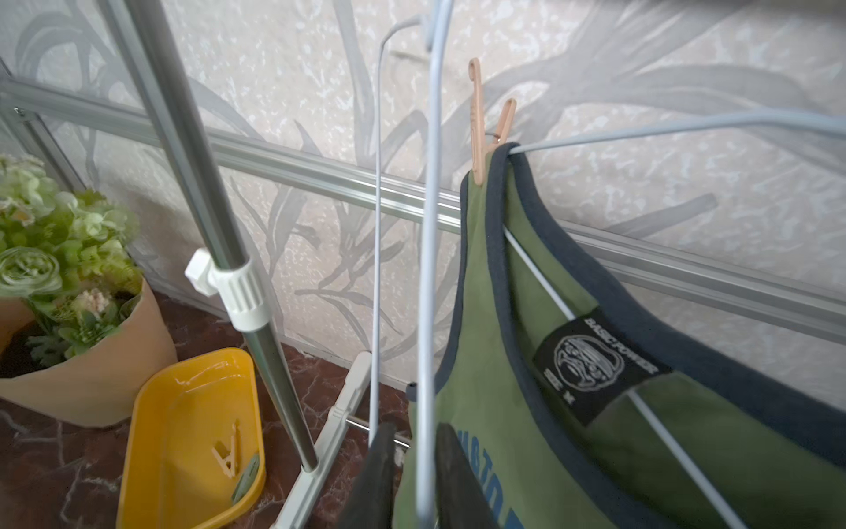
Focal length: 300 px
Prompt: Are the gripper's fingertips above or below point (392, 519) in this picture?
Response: above

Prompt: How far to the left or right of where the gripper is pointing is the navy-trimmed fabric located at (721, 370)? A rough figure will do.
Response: 10 cm to the right

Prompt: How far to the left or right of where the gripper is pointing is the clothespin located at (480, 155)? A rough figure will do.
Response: 5 cm to the right

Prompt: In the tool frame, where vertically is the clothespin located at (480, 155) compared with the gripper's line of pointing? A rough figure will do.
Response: 6 cm up

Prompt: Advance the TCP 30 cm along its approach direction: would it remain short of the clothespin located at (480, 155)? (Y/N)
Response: N

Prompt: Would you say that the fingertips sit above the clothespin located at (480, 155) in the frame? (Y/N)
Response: N

